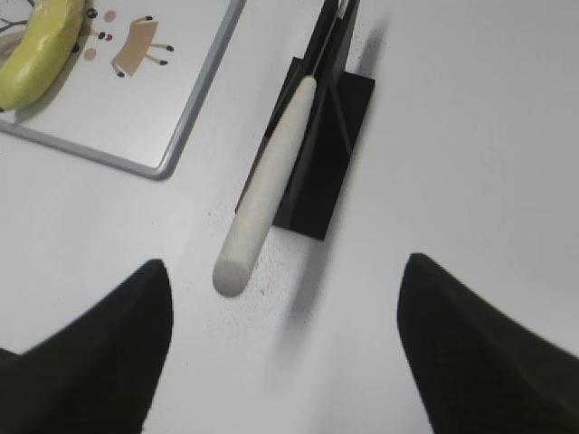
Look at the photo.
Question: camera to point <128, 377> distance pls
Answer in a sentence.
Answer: I'd say 8.9 centimetres.

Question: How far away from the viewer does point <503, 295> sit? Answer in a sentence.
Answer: Point <503, 295> sits about 35.7 centimetres away.

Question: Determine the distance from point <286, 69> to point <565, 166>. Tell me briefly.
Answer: Straight line: 25.6 centimetres.

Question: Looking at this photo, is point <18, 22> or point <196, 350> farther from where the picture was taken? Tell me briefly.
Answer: Point <18, 22>, by depth.

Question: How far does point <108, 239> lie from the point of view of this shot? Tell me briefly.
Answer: Somewhere near 37.2 centimetres.

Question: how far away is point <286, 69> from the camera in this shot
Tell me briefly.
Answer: Close to 40.8 centimetres.

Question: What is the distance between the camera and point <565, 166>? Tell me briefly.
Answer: Around 38.0 centimetres.

